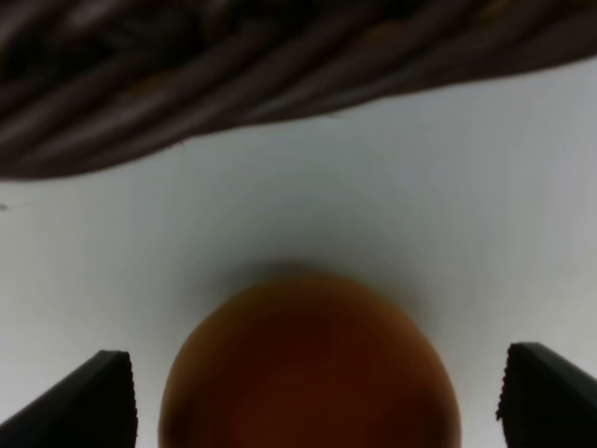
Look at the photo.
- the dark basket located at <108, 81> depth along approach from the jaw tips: 2.3 cm.
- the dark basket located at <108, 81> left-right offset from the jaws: 4.5 cm left.
